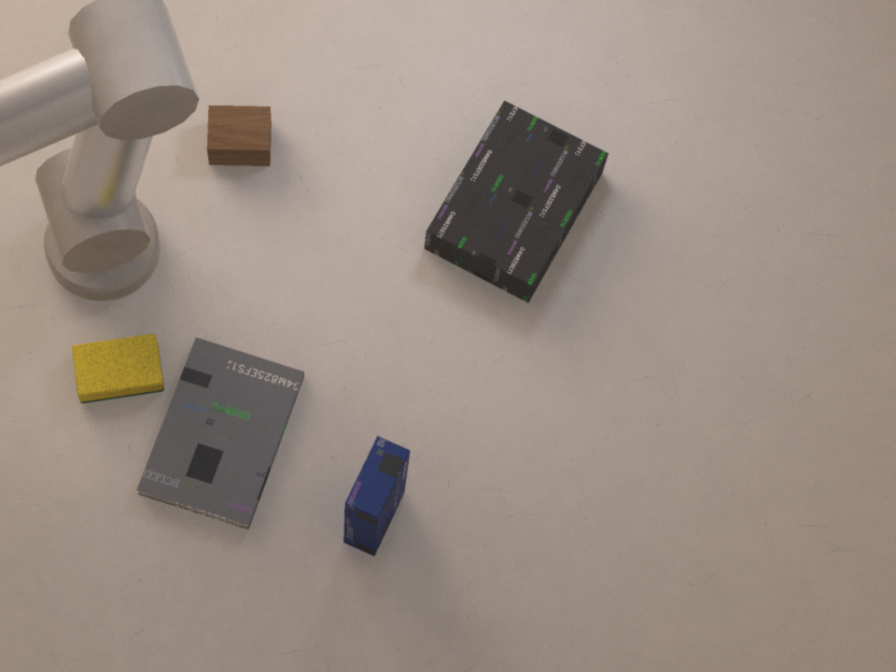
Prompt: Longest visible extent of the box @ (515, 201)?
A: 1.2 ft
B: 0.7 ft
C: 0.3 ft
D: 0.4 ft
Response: B

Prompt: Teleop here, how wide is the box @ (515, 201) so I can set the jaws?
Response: 0.5 ft

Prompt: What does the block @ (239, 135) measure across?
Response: 0.3 ft

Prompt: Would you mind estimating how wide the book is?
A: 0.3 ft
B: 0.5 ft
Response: B

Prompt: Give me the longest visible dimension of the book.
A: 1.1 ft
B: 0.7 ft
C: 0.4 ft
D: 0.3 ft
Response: B

